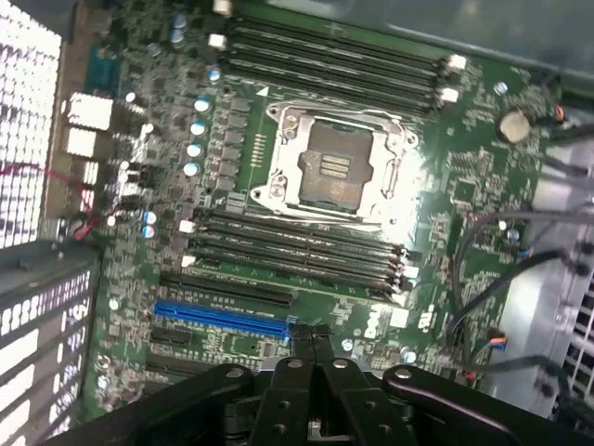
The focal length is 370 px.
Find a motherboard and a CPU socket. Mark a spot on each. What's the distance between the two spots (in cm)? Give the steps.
Motherboard: pixel (303, 163), depth ≈ 24.3 cm
CPU socket: pixel (337, 157), depth ≈ 24.4 cm
Difference in the image plane ≈ 2.3 cm
Depth difference = 24.4 − 24.3 = 0.1 cm
Straight-line distance = √(difference in the image plane² + depth difference²) = √(2.3² + 0.1²) = 2.3 cm
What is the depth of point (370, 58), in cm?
23.8
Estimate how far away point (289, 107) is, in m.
0.24
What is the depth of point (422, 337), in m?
0.26
